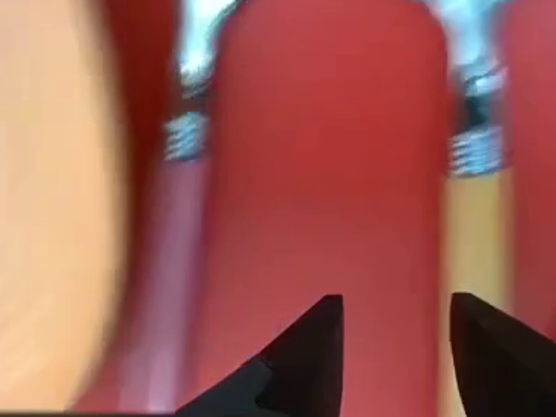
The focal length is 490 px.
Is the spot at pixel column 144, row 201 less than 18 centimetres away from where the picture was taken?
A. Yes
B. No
A.
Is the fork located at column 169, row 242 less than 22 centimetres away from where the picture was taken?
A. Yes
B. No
A.
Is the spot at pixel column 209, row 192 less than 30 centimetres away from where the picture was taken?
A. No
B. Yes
B.
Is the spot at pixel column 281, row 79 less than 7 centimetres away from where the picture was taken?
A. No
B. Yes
A.
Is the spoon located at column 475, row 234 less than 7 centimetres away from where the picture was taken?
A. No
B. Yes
A.
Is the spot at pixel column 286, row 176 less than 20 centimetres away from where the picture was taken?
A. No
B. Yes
B.
